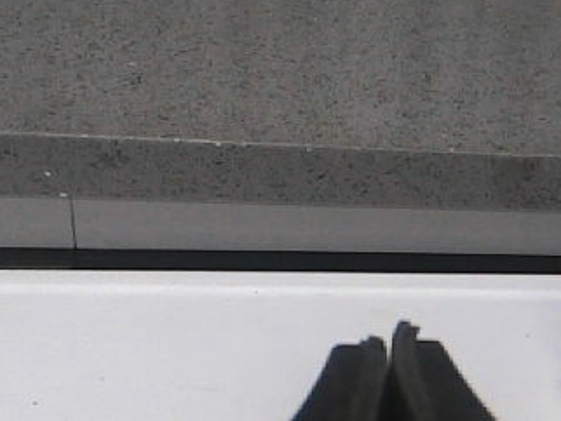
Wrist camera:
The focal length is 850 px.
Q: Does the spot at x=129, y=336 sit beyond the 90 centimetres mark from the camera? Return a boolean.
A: false
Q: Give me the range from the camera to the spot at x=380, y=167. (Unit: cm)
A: 46.9 centimetres
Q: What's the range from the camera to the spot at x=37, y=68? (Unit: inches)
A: 19.9 inches
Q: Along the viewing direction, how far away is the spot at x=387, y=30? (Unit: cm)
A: 58.2 centimetres
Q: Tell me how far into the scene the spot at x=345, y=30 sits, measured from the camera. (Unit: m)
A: 0.578 metres
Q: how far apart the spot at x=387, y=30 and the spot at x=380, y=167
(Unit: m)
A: 0.153 metres
